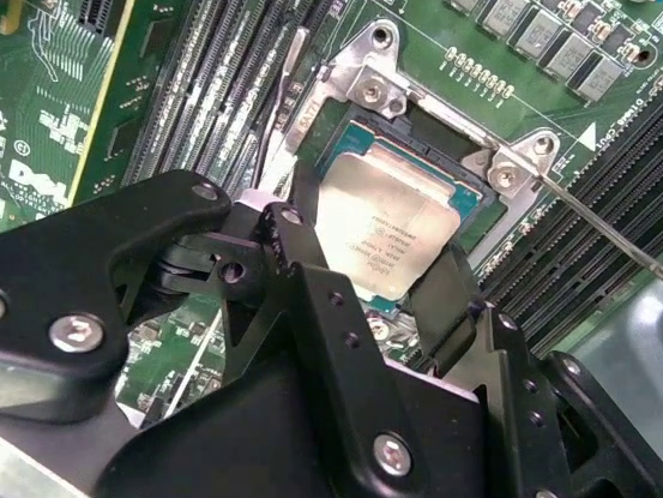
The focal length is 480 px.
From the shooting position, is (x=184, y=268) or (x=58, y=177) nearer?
(x=184, y=268)

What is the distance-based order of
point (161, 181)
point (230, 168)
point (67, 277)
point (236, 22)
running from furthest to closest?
point (230, 168)
point (236, 22)
point (161, 181)
point (67, 277)

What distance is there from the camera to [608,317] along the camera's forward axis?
0.17m

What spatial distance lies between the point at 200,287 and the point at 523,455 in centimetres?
7.0

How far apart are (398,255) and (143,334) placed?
113mm

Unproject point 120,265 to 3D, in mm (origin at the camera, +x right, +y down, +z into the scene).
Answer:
(-34, 3, 78)

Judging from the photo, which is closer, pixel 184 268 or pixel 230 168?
pixel 184 268

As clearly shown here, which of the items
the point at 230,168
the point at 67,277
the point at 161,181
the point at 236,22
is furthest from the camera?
the point at 230,168

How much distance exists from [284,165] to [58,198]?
0.08 metres

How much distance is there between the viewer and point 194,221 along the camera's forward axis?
0.316ft

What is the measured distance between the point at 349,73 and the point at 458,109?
33 millimetres

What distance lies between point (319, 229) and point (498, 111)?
0.06 meters

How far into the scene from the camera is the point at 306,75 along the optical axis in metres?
0.14

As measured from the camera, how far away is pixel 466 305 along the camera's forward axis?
0.412 ft

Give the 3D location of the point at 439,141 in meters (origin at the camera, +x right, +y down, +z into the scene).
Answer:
(0.032, -0.032, 0.140)

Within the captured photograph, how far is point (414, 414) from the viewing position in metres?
0.08

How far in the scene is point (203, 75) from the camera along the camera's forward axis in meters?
0.14

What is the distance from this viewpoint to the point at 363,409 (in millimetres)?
65

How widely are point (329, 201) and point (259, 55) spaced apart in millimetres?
45

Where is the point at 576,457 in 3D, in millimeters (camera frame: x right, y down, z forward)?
(52, 44, 98)

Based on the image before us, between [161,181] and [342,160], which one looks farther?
[342,160]

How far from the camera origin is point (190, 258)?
10.1cm

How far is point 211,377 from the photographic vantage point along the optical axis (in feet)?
0.67
